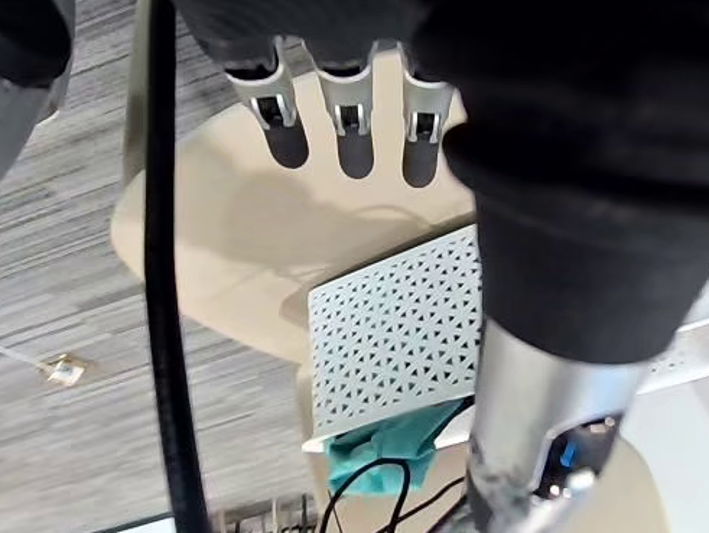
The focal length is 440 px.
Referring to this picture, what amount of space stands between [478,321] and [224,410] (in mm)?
1554

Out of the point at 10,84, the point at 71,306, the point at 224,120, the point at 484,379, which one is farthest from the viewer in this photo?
the point at 71,306

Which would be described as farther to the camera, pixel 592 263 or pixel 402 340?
pixel 402 340

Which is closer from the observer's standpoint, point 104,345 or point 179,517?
point 179,517

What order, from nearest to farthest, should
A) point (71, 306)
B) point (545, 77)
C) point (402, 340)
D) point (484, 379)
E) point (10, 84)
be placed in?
point (545, 77) → point (484, 379) → point (10, 84) → point (402, 340) → point (71, 306)

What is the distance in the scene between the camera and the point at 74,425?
1575mm

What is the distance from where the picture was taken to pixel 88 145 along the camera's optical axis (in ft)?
2.45

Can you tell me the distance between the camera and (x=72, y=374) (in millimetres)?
1283

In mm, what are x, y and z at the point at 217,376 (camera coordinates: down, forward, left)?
(347, 1453, 430)

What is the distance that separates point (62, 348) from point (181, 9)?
133.4 centimetres

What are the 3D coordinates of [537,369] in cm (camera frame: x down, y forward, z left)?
(1.5, 6.1, -2.7)

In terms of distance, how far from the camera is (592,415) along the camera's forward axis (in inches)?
2.45

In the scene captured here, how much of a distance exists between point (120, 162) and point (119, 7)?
0.25 metres

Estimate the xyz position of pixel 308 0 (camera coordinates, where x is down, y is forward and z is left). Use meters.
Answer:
(-0.041, 0.067, 0.007)

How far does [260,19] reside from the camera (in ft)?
0.25

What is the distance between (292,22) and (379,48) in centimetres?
17.9

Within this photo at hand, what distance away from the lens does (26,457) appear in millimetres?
1733

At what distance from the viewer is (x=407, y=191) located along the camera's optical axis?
0.32m

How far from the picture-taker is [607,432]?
0.07 meters

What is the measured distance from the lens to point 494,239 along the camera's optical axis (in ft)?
0.21

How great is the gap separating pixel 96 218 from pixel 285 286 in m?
0.64

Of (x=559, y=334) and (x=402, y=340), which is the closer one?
(x=559, y=334)

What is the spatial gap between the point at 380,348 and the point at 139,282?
83.8 centimetres
